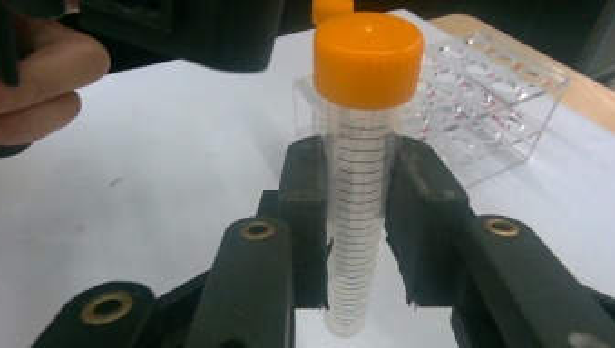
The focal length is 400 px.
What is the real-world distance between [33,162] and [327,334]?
0.245 metres

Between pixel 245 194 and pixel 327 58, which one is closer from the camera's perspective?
pixel 327 58

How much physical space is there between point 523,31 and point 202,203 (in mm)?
1284

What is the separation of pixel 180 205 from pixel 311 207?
0.677ft

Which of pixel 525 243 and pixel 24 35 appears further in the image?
pixel 24 35

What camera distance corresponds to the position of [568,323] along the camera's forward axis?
0.048m

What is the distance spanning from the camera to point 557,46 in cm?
125.2

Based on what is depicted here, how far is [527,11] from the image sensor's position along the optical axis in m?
1.163

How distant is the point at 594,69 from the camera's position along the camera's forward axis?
55.38 inches

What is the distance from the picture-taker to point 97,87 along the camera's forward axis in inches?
14.29

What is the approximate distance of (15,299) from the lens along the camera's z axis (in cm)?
21.7

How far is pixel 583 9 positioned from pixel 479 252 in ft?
4.814

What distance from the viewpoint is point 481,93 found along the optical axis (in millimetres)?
231

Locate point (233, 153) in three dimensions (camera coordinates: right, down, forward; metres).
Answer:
(-0.055, -0.016, 0.301)

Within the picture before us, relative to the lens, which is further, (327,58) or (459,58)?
(459,58)

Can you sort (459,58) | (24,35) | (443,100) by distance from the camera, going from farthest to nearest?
(459,58) → (443,100) → (24,35)

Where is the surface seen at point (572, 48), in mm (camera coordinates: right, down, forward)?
(880, -419, 1255)

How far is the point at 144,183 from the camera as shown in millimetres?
278

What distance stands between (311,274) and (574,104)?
15.97 inches

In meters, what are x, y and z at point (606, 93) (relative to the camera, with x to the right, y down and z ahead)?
(0.309, -0.083, 0.388)

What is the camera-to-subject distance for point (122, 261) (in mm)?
234

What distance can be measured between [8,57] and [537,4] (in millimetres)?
1354

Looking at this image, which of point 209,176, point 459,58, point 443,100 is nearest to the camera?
point 443,100
